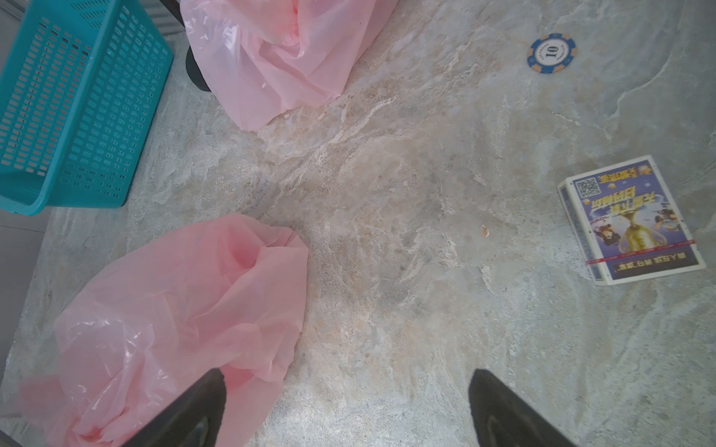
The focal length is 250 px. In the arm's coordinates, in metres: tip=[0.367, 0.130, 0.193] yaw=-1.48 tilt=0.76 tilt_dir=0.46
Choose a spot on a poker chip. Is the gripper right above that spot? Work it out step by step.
Poker chip: pixel (553, 50)
Where the gripper would land: (403, 328)
Offset right in the image ≈ 0.165 m
Offset up in the image ≈ 0.265 m
Image right, in the arm's axes = (cos(yaw), sin(yaw)) = (cos(-1.48), sin(-1.48)) = (0.091, -0.996)
Image up, in the arm's axes = (-sin(yaw), cos(yaw)) = (0.996, 0.091)
Move = offset right × image right + offset up × image up = 0.165 × (0.091, -0.996) + 0.265 × (0.996, 0.091) = (0.279, -0.140) m
Goal = tip + move = (0.367, 0.130) + (0.279, -0.140) = (0.646, -0.010) m
Distance to move = √(0.279² + (-0.140)²) = 0.312 m
Lined up (within 0.02 m)? 0.312 ≥ 0.02, so no
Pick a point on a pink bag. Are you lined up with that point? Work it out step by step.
Pink bag: pixel (277, 51)
Where the gripper would land: (403, 328)
Offset right in the image ≈ -0.104 m
Offset up in the image ≈ 0.252 m
Image right, in the arm's axes = (cos(yaw), sin(yaw)) = (cos(-1.48), sin(-1.48)) = (0.091, -0.996)
Image up, in the arm's axes = (-sin(yaw), cos(yaw)) = (0.996, 0.091)
Move = offset right × image right + offset up × image up = -0.104 × (0.091, -0.996) + 0.252 × (0.996, 0.091) = (0.242, 0.127) m
Goal = tip + move = (0.367, 0.130) + (0.242, 0.127) = (0.609, 0.257) m
Distance to move = √(0.242² + 0.127²) = 0.273 m
Lined up (within 0.02 m)? 0.273 ≥ 0.02, so no
